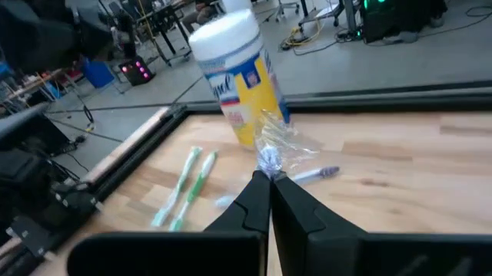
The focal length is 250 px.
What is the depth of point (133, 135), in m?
0.73
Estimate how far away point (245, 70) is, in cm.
35.7
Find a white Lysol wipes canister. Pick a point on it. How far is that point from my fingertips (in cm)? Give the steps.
Where the fingertips would meet: pixel (270, 182), depth ≈ 10.9 cm
White Lysol wipes canister: pixel (226, 42), depth ≈ 33.6 cm
Forward = object depth - fingertip depth = 33.6 - 10.9 = 22.7 cm
Right of the fingertips ≈ -3.8 cm
Down from the fingertips ≈ -14.9 cm
Straight-line distance = √(forward² + right² + down²) = √(22.7² + (-3.8)² + (-14.9)²) = 27.4 cm
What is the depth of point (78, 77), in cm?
574.2
